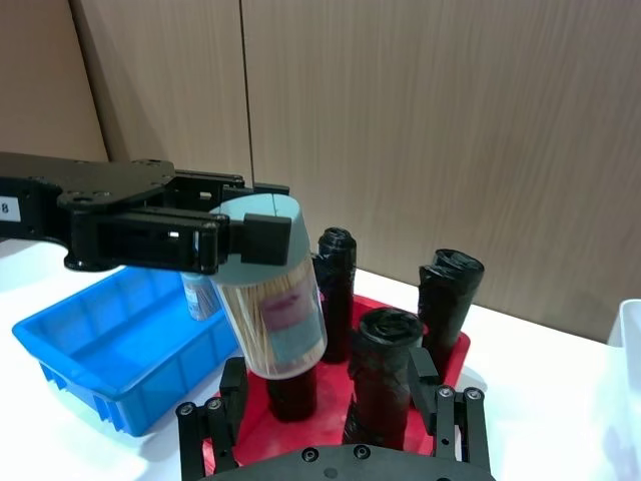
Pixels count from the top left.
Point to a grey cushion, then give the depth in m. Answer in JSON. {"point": null, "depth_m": null}
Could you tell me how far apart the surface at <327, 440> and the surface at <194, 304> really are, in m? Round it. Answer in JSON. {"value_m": 0.24}
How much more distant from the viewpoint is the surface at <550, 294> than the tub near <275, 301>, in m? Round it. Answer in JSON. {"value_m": 0.34}
